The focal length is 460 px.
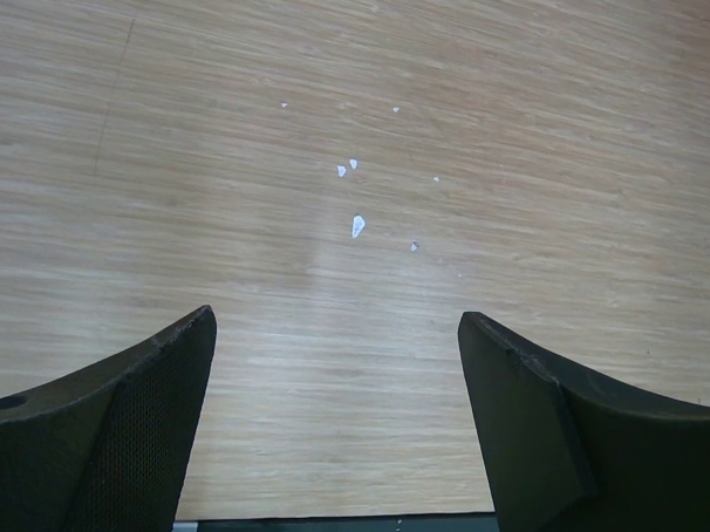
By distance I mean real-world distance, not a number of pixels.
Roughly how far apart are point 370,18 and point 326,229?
6.05 inches

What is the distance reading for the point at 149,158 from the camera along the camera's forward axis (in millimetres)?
295

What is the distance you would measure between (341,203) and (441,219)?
79 millimetres

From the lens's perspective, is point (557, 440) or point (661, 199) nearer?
point (557, 440)

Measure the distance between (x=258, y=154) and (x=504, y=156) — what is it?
191mm

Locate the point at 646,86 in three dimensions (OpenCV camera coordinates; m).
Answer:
(0.250, -0.154, 0.391)

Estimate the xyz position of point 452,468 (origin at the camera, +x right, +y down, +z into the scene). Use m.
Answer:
(0.080, 0.165, 0.377)

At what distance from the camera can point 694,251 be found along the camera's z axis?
1.384 feet

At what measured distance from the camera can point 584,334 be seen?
398 mm

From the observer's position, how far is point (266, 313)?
0.33 meters

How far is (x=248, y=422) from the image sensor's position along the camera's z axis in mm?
329

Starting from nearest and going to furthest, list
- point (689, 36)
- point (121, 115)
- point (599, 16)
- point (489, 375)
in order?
point (489, 375)
point (121, 115)
point (599, 16)
point (689, 36)

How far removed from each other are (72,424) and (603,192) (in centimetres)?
41.9

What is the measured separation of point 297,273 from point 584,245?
24.5cm

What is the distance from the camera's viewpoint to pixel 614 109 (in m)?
0.39

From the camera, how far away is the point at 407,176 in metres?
0.34

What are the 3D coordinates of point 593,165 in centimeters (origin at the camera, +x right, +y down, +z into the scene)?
(20.0, -8.4, 38.5)

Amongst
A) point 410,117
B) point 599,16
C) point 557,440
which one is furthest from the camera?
point 599,16

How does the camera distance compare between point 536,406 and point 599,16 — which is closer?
point 536,406

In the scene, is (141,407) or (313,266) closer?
(141,407)

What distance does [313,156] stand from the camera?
323 millimetres

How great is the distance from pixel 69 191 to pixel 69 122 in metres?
0.04

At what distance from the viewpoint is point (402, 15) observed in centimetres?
33.1
